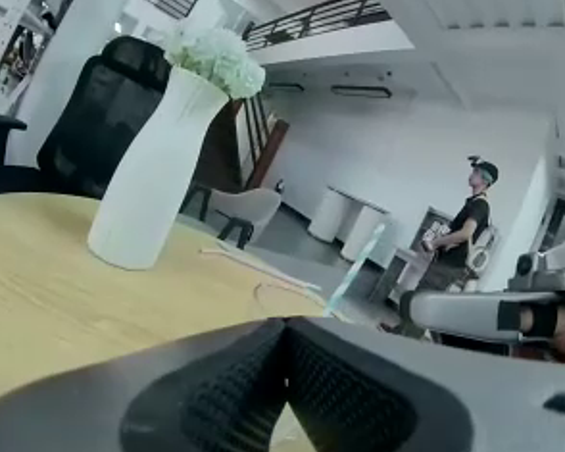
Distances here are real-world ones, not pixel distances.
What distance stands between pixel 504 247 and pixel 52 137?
3.721 metres

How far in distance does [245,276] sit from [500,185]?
3367mm

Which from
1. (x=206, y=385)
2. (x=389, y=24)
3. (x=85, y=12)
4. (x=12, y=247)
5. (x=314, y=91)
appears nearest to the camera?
(x=206, y=385)

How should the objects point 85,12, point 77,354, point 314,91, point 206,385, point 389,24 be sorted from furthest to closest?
point 314,91 → point 389,24 → point 85,12 → point 77,354 → point 206,385

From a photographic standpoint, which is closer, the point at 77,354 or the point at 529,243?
the point at 77,354

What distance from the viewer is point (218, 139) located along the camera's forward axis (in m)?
4.537

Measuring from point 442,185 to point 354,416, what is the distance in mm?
3726

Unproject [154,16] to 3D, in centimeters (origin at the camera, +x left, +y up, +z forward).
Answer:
(296.3, 469.7, 522.2)

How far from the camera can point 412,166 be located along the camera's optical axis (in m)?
3.583

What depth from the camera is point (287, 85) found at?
5.084m

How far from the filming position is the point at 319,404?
9.1 cm

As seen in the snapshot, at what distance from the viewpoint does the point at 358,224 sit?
3.612m

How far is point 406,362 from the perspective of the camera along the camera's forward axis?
7.5 centimetres

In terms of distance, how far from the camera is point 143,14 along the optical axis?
5.082 meters

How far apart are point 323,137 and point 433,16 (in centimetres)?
285.3

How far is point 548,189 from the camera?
127.89 inches

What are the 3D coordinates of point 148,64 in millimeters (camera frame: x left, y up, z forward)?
(566, 662, 1027)

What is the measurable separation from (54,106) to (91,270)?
54.88 inches

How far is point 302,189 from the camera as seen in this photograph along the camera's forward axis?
4.947m

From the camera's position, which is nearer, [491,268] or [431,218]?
[491,268]

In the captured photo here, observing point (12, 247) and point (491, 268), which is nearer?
point (12, 247)

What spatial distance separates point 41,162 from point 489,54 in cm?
363.4

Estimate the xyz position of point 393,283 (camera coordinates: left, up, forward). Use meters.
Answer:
(-1.296, -0.702, 3.342)
